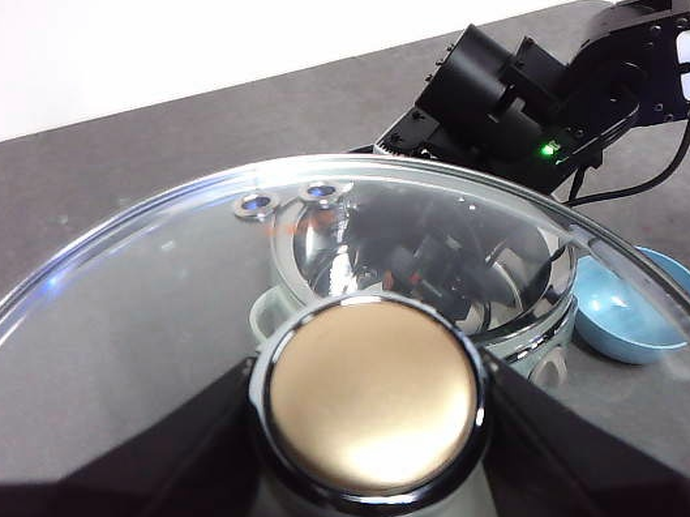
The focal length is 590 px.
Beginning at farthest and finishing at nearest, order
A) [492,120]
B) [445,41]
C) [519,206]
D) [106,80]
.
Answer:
[445,41]
[106,80]
[492,120]
[519,206]

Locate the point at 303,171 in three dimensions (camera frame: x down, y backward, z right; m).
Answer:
(-0.028, -0.193, -0.014)

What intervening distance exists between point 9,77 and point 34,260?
0.260 metres

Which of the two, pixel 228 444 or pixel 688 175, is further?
pixel 688 175

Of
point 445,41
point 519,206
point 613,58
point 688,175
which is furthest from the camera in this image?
point 445,41

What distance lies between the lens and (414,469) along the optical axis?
0.092m

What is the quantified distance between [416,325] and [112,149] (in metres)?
0.747

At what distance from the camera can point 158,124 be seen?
81.5 cm

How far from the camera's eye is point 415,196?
7.80 inches

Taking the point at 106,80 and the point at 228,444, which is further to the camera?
the point at 106,80

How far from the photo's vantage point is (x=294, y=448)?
0.313 feet

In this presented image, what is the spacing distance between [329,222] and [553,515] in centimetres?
12.4

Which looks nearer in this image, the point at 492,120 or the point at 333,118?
the point at 492,120

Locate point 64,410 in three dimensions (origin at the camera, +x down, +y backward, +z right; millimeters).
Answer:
(39, -156, -71)

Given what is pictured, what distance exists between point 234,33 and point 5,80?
0.295 metres

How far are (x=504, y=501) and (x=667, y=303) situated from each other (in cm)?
8.4

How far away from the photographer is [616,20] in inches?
13.38

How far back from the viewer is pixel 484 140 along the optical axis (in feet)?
1.233

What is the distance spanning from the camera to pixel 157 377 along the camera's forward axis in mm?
165

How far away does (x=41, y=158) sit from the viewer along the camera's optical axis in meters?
0.759

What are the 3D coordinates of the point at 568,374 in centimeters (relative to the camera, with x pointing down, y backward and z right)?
(9.9, -50.2, 19.1)

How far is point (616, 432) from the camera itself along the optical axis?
1.529ft

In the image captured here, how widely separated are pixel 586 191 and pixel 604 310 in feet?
0.736
